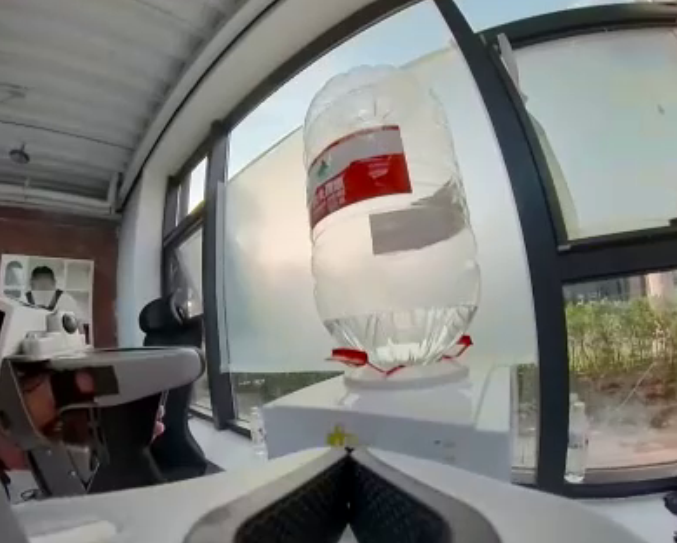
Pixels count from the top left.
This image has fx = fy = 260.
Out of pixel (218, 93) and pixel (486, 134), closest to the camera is pixel (486, 134).
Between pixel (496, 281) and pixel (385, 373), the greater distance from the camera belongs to pixel (496, 281).
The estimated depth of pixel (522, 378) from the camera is 59.9 cm.
